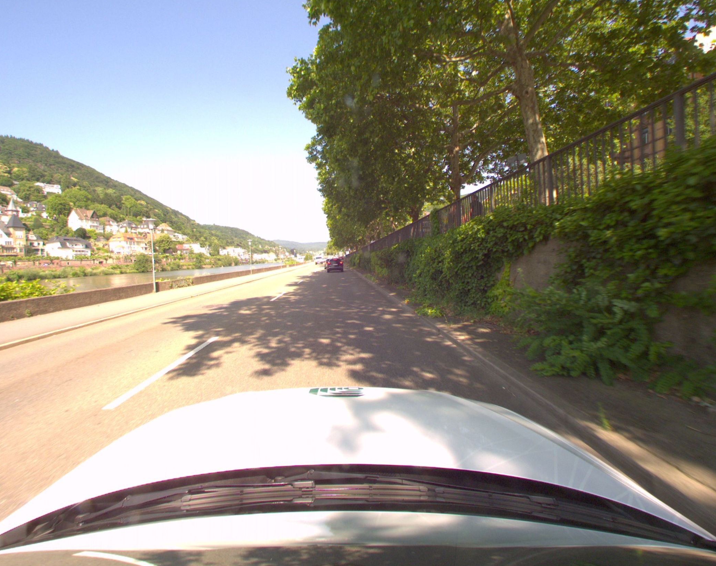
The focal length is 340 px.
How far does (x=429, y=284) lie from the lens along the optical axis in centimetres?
974

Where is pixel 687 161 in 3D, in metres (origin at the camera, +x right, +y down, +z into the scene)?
(2.62, -0.97, 2.86)

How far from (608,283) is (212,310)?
1014 centimetres

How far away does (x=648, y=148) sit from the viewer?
3.88 meters

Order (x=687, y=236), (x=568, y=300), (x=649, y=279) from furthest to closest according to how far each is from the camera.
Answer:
(x=568, y=300) > (x=649, y=279) > (x=687, y=236)

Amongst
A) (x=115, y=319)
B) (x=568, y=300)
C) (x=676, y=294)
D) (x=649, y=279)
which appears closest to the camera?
(x=676, y=294)

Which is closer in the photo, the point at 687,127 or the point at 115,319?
the point at 687,127

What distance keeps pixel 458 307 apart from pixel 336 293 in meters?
7.36

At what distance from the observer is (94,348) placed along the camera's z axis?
618cm

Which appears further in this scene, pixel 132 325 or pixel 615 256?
pixel 132 325

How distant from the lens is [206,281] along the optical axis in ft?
81.7

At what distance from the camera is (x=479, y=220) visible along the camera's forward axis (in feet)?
22.1

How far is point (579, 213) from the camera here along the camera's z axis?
4.24 metres

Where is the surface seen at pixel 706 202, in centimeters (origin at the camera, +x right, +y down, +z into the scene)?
(275, -64, 287)

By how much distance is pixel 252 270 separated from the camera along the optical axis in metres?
38.5

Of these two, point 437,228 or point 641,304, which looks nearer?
point 641,304

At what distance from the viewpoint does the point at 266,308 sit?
10352 millimetres

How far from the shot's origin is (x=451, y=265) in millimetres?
7817

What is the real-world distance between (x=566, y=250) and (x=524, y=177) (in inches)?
92.5

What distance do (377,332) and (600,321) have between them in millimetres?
3878

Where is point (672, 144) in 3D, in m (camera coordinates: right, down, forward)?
(3.12, -1.38, 3.55)

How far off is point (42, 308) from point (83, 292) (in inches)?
76.4

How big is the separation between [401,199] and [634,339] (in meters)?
14.4
